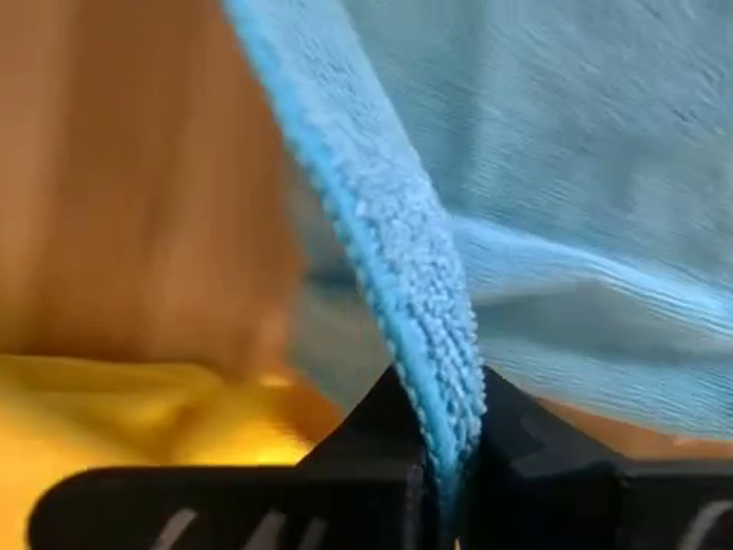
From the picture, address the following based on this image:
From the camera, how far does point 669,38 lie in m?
0.132

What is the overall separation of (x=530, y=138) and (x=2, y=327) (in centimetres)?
19.2

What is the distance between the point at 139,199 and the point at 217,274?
0.034 m

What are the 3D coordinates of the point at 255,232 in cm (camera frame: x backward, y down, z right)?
(-16.1, -1.4, -3.5)

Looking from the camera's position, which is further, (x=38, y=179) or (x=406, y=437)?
(x=38, y=179)

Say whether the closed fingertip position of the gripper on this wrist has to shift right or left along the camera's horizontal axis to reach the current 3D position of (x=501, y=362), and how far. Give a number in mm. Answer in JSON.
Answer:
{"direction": "right", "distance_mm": 26}

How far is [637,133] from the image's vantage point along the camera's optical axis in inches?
5.49

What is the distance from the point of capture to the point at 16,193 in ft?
0.550

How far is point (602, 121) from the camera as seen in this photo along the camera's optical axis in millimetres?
140

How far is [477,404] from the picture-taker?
2.86 inches

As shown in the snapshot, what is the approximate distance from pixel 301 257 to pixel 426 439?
10.5cm

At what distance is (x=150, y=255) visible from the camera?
16.8 centimetres

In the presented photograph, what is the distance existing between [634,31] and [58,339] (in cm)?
21.0

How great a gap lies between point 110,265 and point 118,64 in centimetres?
6.4

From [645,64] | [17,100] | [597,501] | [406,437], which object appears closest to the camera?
[597,501]

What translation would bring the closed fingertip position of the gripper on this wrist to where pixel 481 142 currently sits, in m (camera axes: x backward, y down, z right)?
(-0.033, -0.057, 0.018)

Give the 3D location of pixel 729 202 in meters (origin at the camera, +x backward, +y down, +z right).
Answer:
(-0.142, -0.022, 0.108)

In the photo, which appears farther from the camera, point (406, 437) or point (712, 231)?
point (712, 231)

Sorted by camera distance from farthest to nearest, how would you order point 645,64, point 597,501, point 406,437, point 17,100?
point 17,100
point 645,64
point 406,437
point 597,501

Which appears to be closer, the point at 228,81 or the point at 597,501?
the point at 597,501

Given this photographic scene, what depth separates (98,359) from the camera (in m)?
0.179

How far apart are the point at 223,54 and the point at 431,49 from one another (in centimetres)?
6.1

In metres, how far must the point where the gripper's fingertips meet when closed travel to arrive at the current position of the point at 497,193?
0.060

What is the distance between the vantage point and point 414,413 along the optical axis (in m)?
0.070

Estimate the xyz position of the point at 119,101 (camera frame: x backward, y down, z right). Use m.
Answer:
(-0.155, -0.053, -0.076)

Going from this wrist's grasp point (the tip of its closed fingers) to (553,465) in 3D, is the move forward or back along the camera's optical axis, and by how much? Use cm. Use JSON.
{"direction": "back", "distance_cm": 5.3}

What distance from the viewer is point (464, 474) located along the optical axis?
7.0 cm
